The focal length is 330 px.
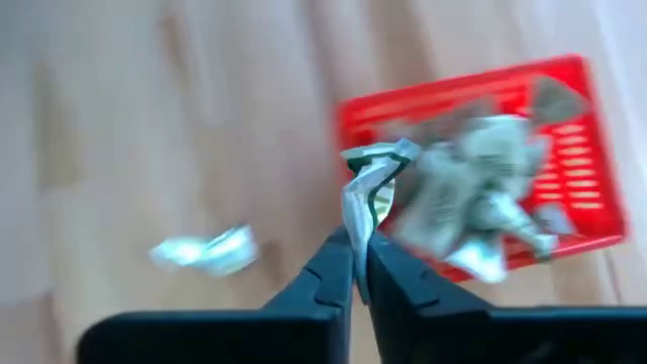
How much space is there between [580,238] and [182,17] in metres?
0.31

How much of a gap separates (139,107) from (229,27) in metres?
0.09

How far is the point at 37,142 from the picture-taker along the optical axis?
229mm

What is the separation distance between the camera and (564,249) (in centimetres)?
19.2

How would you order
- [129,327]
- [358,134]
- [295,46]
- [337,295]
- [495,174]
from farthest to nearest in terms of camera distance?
[295,46], [358,134], [495,174], [337,295], [129,327]

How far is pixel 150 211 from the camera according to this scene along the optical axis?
231mm

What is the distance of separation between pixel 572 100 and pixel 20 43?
0.37 metres

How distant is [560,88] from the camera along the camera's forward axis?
0.651 ft

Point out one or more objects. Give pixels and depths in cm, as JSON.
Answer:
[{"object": "basket", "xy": [566, 111], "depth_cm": 20.2}]

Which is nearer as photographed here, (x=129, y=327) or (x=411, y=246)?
(x=129, y=327)

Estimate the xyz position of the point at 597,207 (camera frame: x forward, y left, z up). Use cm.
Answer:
(20.1, -16.6, -1.5)

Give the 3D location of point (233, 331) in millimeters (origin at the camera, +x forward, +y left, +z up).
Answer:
(36, 10, -16)

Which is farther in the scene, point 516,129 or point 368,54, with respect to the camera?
point 368,54

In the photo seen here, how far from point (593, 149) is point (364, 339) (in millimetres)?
194

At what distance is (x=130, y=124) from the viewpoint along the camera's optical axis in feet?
0.76

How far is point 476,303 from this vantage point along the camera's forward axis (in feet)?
0.20

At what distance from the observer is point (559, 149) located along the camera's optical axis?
222 mm

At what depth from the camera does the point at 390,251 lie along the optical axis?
0.09 m
